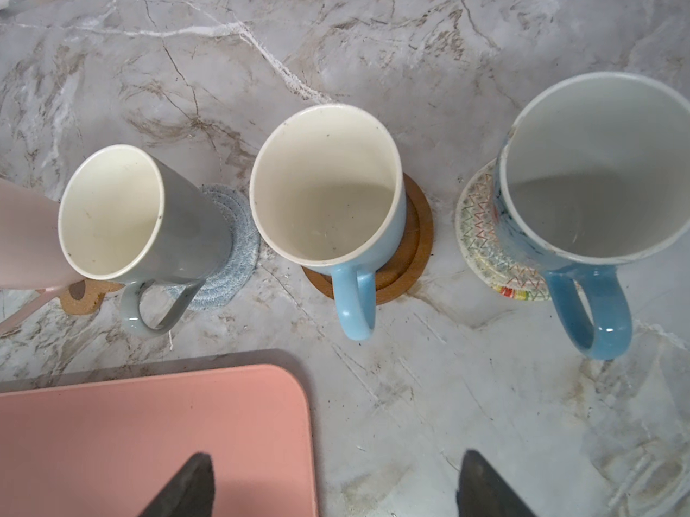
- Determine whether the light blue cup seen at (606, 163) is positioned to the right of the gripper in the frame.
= yes
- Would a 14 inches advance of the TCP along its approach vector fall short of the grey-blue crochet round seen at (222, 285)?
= no
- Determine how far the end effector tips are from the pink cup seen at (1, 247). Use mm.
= 296
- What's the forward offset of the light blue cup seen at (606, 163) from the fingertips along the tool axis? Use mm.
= 144
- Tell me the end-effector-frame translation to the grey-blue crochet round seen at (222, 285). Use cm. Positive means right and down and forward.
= (-9.4, 7.0, 21.3)
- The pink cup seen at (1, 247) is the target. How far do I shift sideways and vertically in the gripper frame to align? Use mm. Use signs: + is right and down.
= (-235, 20)
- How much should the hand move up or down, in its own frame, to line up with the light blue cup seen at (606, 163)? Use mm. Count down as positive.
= -42
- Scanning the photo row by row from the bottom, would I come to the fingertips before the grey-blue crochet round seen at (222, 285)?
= yes
